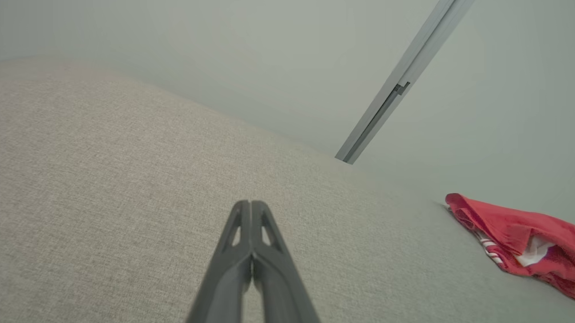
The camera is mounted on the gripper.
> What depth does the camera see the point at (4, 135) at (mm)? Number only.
206
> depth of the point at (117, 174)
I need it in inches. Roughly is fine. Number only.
9
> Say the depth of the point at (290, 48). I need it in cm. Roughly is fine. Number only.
66
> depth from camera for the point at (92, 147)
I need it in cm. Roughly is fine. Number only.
24
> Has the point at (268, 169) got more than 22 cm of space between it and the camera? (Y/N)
Y.
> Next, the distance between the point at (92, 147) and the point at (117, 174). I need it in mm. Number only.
43
